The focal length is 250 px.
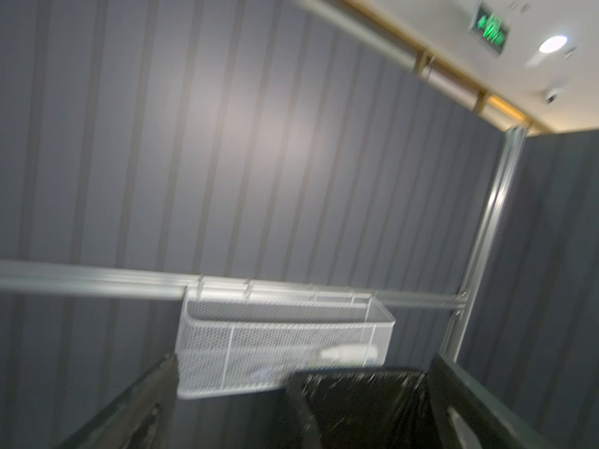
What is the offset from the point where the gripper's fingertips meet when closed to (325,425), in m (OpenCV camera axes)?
(0.044, 0.268, 0.332)

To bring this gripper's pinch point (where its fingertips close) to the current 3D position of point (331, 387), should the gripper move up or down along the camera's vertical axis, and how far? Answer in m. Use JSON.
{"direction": "down", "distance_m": 0.205}

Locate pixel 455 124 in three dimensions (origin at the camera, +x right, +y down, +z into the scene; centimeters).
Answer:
(38.3, -23.1, 61.4)

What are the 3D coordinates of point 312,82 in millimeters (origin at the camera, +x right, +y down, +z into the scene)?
(25, -242, 460)

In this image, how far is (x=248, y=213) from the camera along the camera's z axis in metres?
0.47

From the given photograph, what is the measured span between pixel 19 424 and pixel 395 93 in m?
0.85

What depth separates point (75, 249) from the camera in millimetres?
381

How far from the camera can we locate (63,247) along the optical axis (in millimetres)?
374

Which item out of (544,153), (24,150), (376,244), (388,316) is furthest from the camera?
(544,153)

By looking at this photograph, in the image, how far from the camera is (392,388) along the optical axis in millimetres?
467

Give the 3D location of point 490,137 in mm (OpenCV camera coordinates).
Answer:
(516, -220, 674)

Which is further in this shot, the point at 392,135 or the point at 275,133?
the point at 392,135

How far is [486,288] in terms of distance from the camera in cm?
71.9

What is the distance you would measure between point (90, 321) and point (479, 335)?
3.030 feet

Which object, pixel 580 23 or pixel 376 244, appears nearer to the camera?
pixel 376 244

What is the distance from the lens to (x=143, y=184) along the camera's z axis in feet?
1.30

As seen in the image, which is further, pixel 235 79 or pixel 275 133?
pixel 275 133

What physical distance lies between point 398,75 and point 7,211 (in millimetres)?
685

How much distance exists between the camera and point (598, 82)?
1.97 metres

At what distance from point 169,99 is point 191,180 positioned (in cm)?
11.7

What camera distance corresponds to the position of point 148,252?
418 millimetres

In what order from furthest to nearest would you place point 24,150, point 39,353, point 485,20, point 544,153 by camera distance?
point 485,20
point 544,153
point 39,353
point 24,150

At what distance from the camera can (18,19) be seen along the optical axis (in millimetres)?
311

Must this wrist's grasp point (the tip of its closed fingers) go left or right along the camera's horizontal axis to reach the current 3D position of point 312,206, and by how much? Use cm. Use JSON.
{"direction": "right", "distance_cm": 2.8}

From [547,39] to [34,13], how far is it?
2.65m

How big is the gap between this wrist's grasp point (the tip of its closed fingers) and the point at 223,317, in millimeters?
394

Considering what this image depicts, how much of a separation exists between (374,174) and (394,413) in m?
0.44
